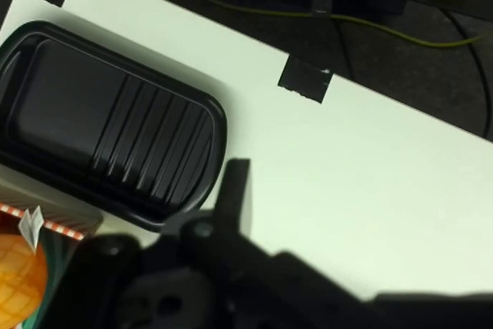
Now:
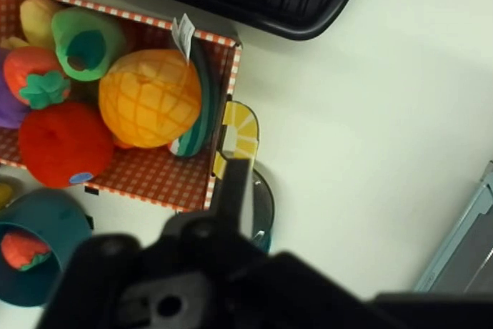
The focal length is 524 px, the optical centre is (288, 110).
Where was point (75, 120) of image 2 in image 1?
out of view
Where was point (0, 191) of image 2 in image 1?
out of view
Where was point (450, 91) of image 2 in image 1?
hidden
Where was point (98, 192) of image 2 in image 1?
out of view
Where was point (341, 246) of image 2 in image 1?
out of view
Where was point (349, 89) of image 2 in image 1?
hidden
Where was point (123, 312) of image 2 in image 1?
on the gripper
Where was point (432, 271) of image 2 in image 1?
out of view
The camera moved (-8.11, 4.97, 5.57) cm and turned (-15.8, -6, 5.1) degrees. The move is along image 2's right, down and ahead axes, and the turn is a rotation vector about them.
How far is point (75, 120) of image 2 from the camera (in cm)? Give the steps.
In image 1: out of view, so can't triangulate
Estimated depth ≈ 46.5 cm
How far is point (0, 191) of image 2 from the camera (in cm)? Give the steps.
In image 1: out of view, so can't triangulate
Estimated depth ≈ 62.3 cm
